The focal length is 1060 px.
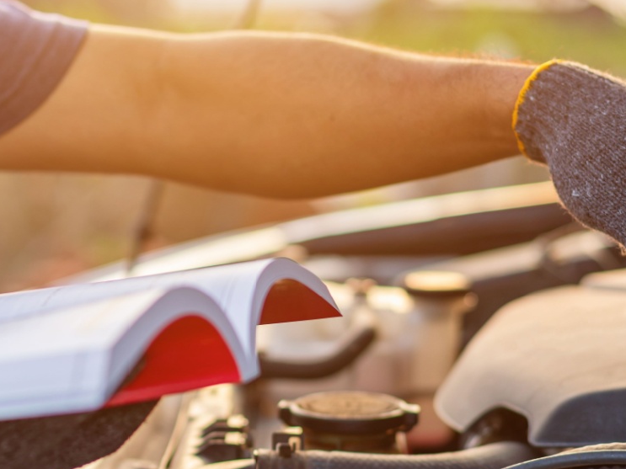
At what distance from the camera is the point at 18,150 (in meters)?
1.62

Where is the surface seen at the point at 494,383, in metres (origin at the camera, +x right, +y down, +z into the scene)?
(0.21, 0.17, 1.25)

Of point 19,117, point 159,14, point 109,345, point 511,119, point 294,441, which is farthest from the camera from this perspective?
point 159,14

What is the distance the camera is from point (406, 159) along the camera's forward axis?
4.70 feet

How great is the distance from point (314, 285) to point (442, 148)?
59 centimetres

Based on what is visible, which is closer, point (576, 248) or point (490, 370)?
point (490, 370)

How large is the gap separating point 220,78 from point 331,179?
0.21 metres

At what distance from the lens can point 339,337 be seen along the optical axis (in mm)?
1706

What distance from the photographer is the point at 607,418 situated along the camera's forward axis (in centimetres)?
107

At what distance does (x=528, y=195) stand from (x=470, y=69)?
4.51 ft

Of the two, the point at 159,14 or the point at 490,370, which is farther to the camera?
the point at 159,14

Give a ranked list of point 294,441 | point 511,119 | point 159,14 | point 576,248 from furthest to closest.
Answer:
point 159,14 → point 576,248 → point 511,119 → point 294,441

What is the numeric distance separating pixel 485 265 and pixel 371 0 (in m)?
17.7

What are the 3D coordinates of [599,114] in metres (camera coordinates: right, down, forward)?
(0.29, -0.12, 1.11)

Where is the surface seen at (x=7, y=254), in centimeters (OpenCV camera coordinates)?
(-235, 15, 807)

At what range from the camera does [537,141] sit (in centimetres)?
120

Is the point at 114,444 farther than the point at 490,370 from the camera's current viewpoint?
No

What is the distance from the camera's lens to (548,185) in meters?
2.69

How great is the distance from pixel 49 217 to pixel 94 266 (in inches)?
44.4

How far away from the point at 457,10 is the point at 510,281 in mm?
14906

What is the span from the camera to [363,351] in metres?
1.67

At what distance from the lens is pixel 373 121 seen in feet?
4.67

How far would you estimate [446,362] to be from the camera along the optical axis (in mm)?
1688
